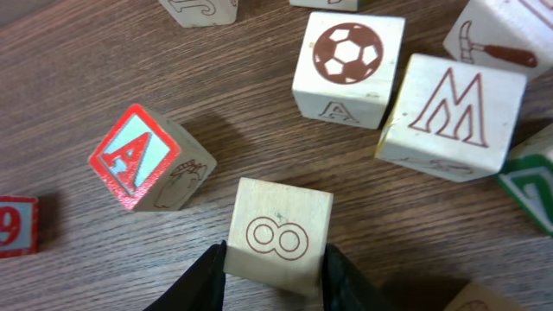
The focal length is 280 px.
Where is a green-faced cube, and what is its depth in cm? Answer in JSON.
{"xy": [527, 173], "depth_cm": 8.3}
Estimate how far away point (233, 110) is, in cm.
13.2
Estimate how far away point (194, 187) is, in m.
0.123
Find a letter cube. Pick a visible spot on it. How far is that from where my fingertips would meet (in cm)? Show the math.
Where the fingertips would meet: pixel (273, 257), depth ≈ 9.5 cm
Letter cube: pixel (152, 164), depth ≈ 9.9 cm
Forward = object depth − fingertip depth = 9.9 − 9.5 = 0.4 cm
Right of the fingertips ≈ -4.3 cm
Down from the fingertips ≈ -3.1 cm
Distance = √(forward² + right² + down²) = √(0.4² + (-4.3)² + (-3.1)²) = 5.3 cm
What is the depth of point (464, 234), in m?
0.100
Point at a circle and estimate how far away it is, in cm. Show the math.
Pixel: (348, 48)
Edges: (313, 53), (383, 53)
Apparent size = 383 − 313 = 70 px
True size ≈ 2.2 cm
Depth = focal length × true size / apparent size = 280 × 2.2 / 70 = 8.8 cm
